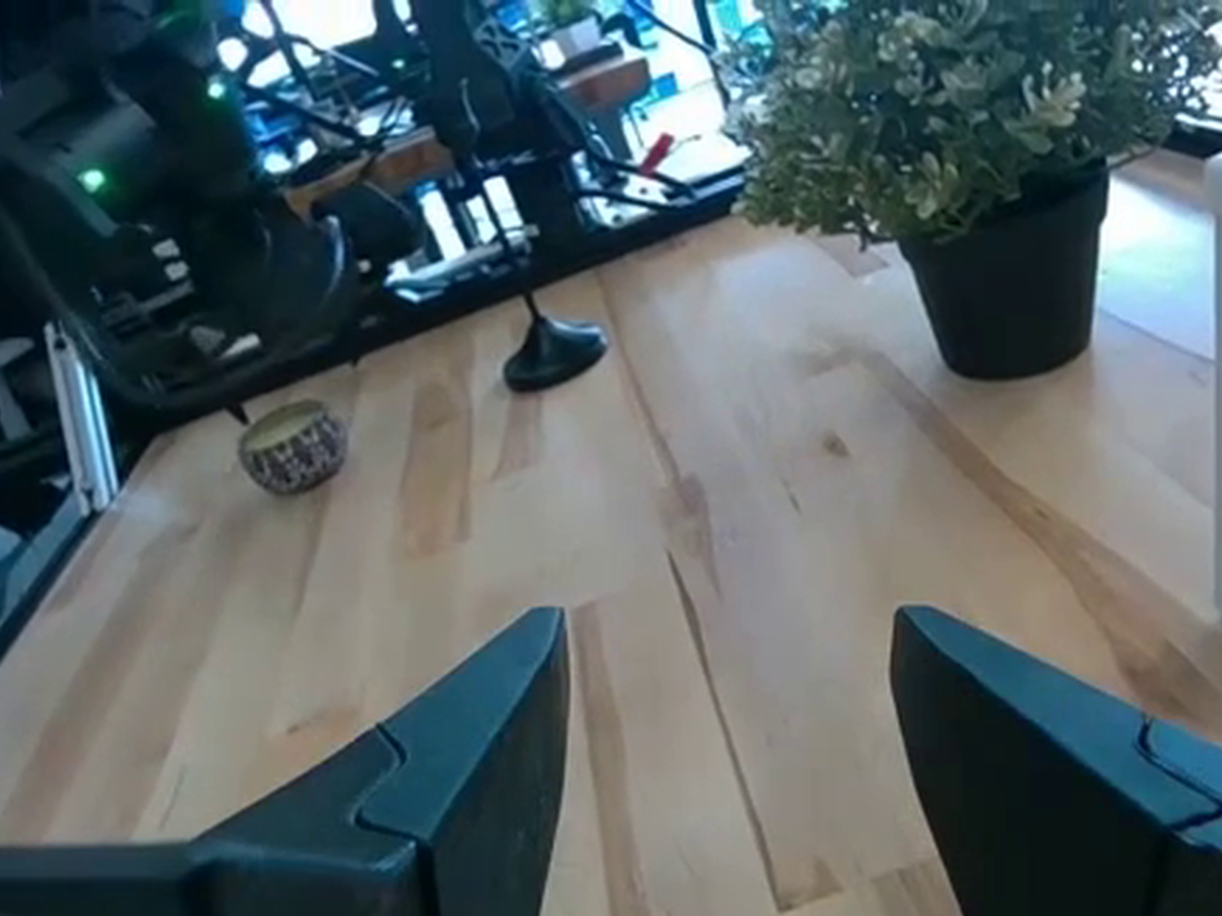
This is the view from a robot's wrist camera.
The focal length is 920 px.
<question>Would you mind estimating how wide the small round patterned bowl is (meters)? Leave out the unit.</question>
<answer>0.059</answer>
